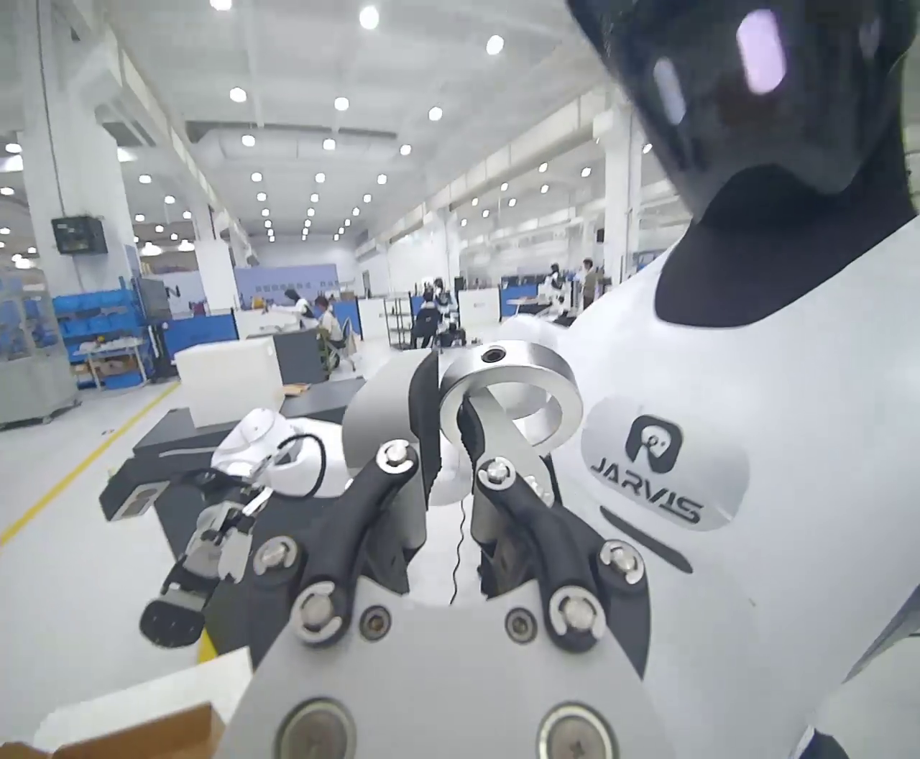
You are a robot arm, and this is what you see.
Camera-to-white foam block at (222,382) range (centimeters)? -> 107.1 cm
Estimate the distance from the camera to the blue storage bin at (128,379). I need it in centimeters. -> 526.5 cm
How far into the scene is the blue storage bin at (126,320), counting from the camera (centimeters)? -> 484.8 cm
